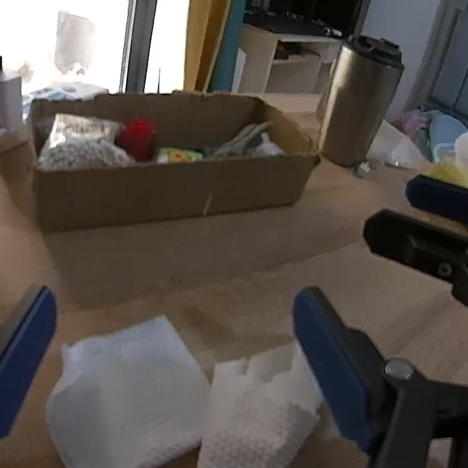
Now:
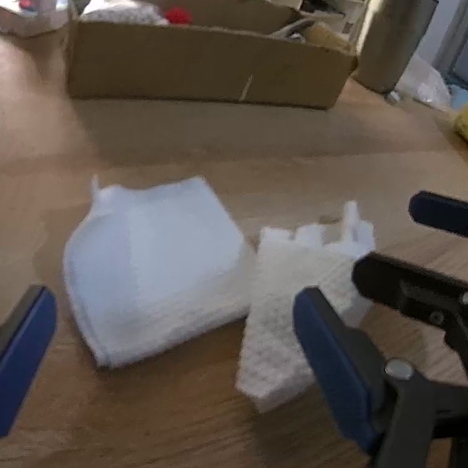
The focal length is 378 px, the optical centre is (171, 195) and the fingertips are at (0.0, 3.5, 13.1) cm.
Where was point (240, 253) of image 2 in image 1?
[197, 387]
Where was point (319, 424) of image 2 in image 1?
out of view
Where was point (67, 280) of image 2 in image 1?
[50, 427]
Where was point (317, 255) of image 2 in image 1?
[262, 394]
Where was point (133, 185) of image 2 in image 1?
[101, 331]
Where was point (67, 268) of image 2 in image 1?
[49, 419]
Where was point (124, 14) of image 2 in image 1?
[83, 148]
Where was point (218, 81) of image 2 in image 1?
[180, 204]
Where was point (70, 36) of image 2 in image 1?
[34, 177]
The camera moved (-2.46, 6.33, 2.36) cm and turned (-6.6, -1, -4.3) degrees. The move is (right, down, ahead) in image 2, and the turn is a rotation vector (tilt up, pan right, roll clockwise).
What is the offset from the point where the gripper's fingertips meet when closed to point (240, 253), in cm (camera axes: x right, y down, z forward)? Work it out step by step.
Same point in image 1: (197, 387)
Lens distortion: too large to triangulate
Estimated depth: about 19.8 cm
Right of the camera = (x - centre x) * depth / focal length = (240 - 171) * 19.8 / 378 = 3.6 cm
Down from the camera = (y - centre y) * depth / focal length = (253 - 195) * 19.8 / 378 = 3.0 cm
Offset = (right, down, depth) - fingertips = (3.6, 3.0, 19.8) - (0.0, 3.5, 13.1) = (3.6, -0.5, 6.7) cm
Between the fingers? no
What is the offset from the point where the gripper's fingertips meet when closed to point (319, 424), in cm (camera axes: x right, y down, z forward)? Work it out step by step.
Same point in image 1: out of view, so can't triangulate
Estimated depth: about 13.7 cm
Right of the camera: about 6.6 cm
Down from the camera: about 10.3 cm
Offset = (right, down, depth) - fingertips = (6.6, 10.3, 13.7) - (0.0, 3.5, 13.1) = (6.6, 6.8, 0.6) cm
Between the fingers? no
